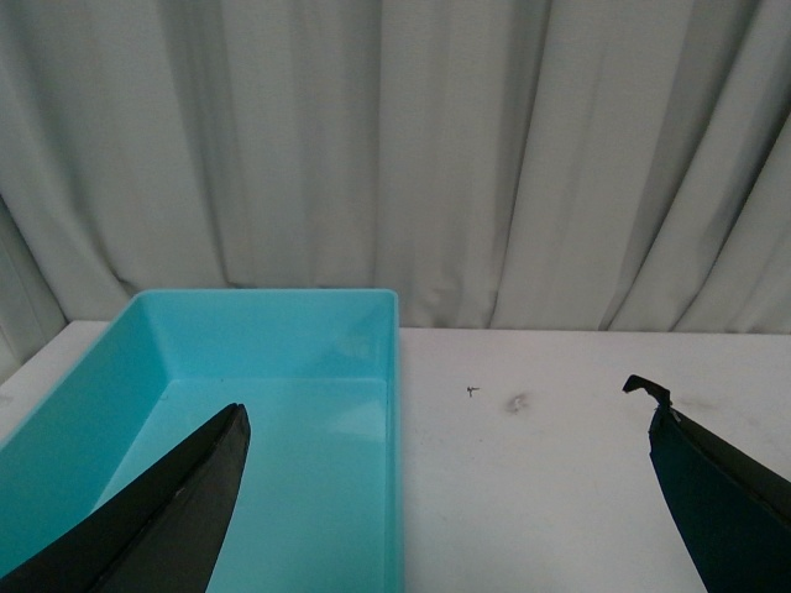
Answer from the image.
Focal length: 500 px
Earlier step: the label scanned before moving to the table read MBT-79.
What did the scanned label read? The scanned label read MBT-79.
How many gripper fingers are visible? Two gripper fingers are visible.
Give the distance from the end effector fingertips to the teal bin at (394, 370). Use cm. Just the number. 27.6
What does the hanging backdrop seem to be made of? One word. Fabric
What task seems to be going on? The task isn't clear, but the open gripper is over a table with an empty container on it, perhaps for a pick-and-place task.
